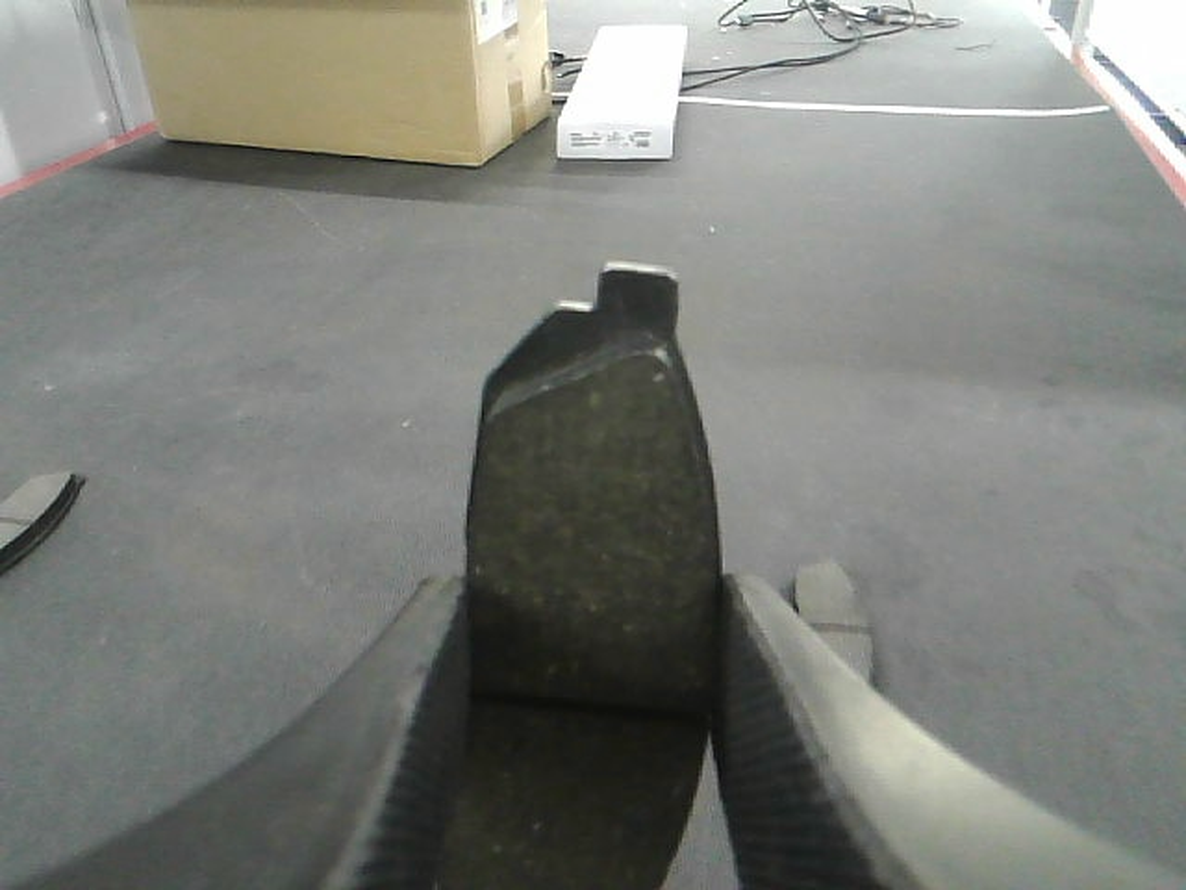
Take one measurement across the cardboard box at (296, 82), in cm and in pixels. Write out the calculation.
Real size ~ 50.9 cm
Opposite edges: (149, 82), (549, 82)
Size in the image = 549 - 149 = 400 px
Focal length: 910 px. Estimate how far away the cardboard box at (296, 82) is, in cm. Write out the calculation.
Depth = focal length * real size / size in the image = 910 * 50.9 / 400 = 115.8 cm
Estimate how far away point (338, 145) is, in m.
1.14
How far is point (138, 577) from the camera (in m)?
0.51
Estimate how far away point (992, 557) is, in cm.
50.2
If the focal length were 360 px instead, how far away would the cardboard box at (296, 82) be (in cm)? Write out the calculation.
Depth = focal length * real size / size in the image = 360 * 50.9 / 400 = 45.8 cm
